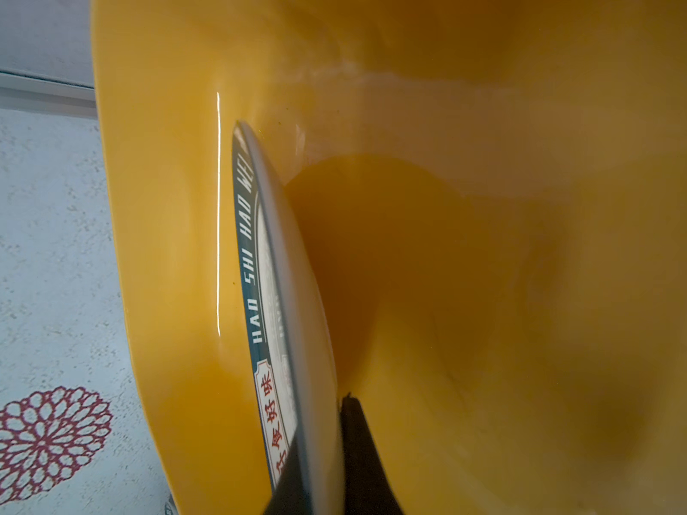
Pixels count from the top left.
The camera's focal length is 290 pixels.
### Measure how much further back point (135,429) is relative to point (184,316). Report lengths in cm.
30.9 cm

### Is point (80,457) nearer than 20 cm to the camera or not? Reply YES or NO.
NO

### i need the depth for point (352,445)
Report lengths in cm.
7.3 cm

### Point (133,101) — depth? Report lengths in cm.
14.8 cm

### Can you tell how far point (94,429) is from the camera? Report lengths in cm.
48.0 cm

